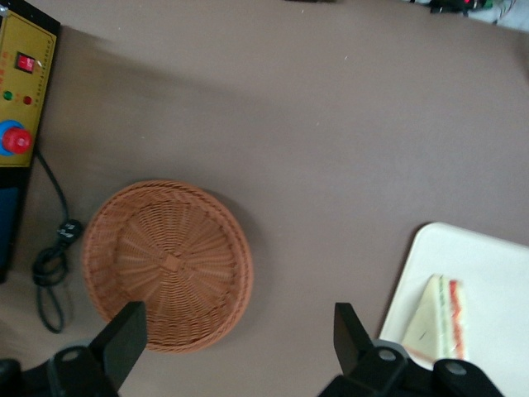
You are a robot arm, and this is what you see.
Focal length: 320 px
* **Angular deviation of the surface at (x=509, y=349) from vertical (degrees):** 90
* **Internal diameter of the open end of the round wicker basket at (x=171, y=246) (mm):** 270
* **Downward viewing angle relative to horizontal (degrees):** 82
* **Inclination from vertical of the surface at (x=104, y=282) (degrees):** 31
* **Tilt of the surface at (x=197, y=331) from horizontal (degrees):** 52
